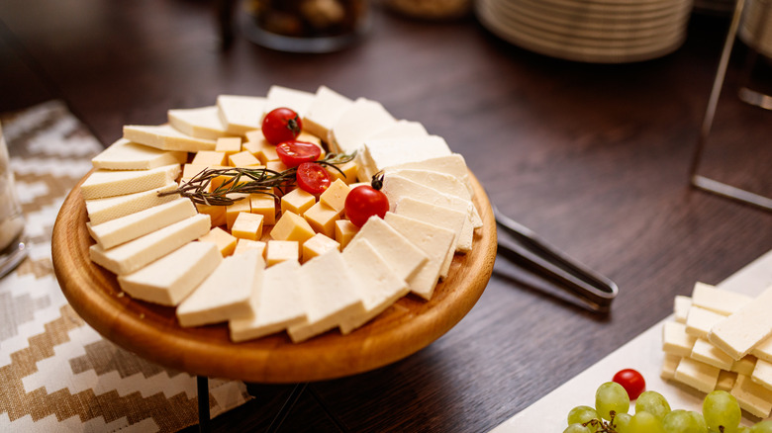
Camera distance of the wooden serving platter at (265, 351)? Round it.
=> It's about 57 centimeters away.
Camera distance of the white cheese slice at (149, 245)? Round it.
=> It's about 60 centimeters away.
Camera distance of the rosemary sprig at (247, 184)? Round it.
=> It's about 66 centimeters away.
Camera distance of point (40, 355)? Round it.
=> It's about 72 centimeters away.
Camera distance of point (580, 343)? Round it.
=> It's about 78 centimeters away.
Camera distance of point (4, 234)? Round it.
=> It's about 78 centimeters away.
